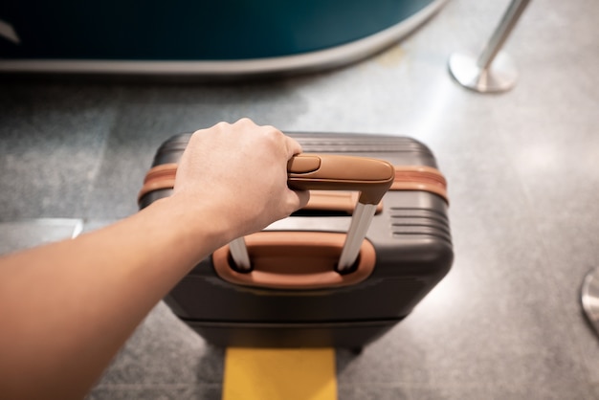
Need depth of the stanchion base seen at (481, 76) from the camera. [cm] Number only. 198.2
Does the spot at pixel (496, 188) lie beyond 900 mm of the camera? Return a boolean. true
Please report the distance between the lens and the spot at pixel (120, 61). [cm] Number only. 185.7
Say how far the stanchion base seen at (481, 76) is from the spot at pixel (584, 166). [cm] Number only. 58.6
